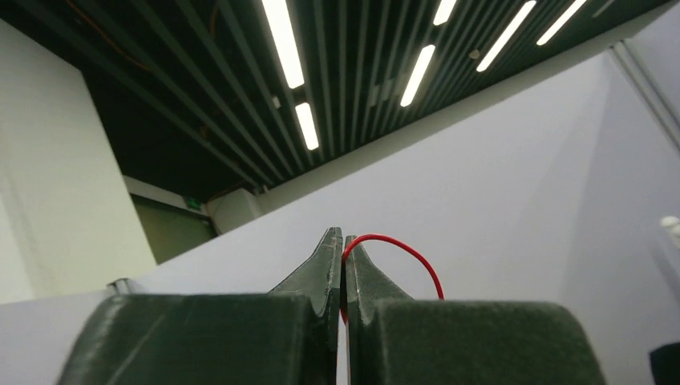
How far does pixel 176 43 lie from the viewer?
5.675 ft

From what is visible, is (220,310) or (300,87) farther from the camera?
(300,87)

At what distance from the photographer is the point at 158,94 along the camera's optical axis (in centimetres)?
209.3

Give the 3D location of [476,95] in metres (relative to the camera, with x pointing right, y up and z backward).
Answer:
(1.594, 1.232, -4.210)

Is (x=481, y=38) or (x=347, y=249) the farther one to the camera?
(x=481, y=38)

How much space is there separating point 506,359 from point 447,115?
4548mm

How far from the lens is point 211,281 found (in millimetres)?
712

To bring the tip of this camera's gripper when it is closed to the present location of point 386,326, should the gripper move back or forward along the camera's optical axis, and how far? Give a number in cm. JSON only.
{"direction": "back", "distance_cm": 11.5}

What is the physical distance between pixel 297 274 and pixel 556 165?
0.83 meters

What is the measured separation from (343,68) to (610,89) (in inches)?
85.57

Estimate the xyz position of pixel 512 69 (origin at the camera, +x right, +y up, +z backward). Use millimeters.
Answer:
(1903, 1452, -3942)

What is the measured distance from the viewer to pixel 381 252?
73.1cm

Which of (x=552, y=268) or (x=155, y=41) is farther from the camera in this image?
(x=155, y=41)

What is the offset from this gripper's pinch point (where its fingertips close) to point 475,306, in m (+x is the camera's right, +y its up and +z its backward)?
(0.014, 0.007, 0.115)

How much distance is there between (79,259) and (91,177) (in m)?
0.41

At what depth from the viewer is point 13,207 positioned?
34.43 inches

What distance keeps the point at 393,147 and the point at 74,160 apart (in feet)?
11.33

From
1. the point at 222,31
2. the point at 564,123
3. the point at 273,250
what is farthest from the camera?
the point at 222,31

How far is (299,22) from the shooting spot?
210.5 centimetres

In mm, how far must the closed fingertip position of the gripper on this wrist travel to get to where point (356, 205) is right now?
597

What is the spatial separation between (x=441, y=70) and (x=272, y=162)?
1.94 metres

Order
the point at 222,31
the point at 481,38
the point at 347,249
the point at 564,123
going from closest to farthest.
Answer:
1. the point at 347,249
2. the point at 564,123
3. the point at 222,31
4. the point at 481,38

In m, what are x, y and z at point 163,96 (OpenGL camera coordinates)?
(-1.133, 0.618, -2.137)

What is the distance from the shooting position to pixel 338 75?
280.7cm

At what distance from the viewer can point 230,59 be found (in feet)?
6.92

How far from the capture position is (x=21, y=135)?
1.05 meters

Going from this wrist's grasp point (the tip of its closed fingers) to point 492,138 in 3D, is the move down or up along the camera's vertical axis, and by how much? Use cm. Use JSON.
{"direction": "up", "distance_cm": 14.8}
